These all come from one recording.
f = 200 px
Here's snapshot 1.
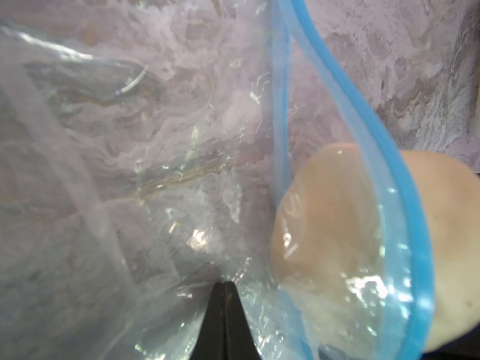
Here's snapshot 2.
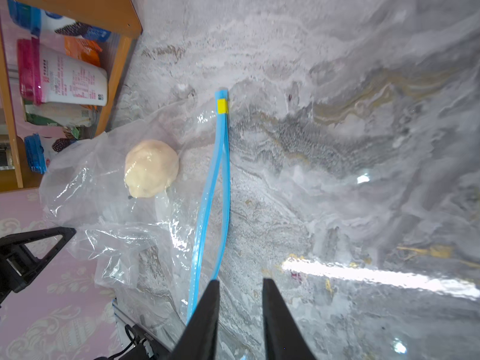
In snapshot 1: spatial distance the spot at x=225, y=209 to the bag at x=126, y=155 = 5 centimetres
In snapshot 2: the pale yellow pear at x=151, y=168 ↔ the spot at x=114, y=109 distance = 26 centimetres
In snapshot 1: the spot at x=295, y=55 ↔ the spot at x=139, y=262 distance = 11 centimetres
